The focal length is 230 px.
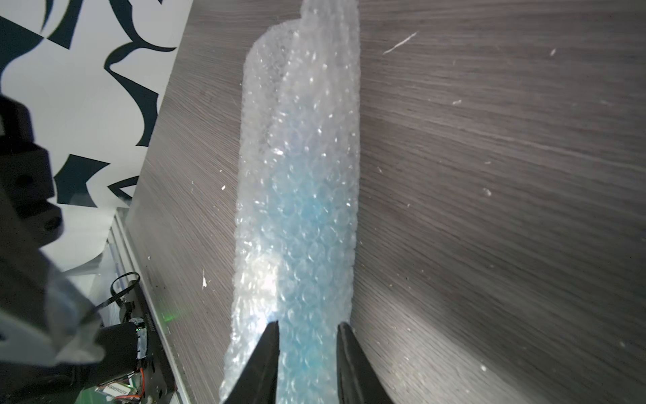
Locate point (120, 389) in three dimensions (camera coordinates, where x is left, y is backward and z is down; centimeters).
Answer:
(25.6, -30.3, 23.3)

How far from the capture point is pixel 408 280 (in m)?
0.14

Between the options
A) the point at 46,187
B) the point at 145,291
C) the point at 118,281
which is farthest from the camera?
the point at 118,281

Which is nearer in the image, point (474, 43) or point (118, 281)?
point (474, 43)

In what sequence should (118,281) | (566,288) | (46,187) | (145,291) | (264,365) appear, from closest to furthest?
(264,365) → (566,288) → (46,187) → (145,291) → (118,281)

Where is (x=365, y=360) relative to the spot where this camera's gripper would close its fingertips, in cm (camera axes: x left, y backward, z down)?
(-1.6, 2.4, -0.5)

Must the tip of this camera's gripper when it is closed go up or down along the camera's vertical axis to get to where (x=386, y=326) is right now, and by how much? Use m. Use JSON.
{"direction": "down", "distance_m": 0.022}

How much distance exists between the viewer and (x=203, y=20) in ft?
1.26

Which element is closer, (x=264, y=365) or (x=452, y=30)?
(x=264, y=365)

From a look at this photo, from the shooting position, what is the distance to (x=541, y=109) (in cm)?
11.1

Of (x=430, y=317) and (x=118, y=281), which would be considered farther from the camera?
(x=118, y=281)

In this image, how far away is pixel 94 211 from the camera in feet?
1.66

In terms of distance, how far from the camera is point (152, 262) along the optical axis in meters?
0.38

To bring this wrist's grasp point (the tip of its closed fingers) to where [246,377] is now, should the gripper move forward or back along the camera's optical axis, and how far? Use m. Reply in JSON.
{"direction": "back", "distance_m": 0.030}

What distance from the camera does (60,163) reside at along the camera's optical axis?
0.43m

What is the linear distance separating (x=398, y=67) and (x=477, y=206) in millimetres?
100

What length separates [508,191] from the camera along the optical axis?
0.12 meters

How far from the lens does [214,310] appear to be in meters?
0.26

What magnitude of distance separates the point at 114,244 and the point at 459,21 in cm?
67.7

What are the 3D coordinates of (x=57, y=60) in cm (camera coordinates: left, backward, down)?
(42.0, -37.2, -22.1)

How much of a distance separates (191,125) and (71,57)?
24.9cm

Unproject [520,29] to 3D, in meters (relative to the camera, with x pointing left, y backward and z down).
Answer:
(-0.111, -0.120, -0.086)

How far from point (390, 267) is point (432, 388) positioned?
0.206ft

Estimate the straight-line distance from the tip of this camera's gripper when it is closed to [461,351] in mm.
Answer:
84

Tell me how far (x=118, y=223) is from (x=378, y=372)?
0.64 m

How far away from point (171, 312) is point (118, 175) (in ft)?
1.19

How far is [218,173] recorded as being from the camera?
285 mm
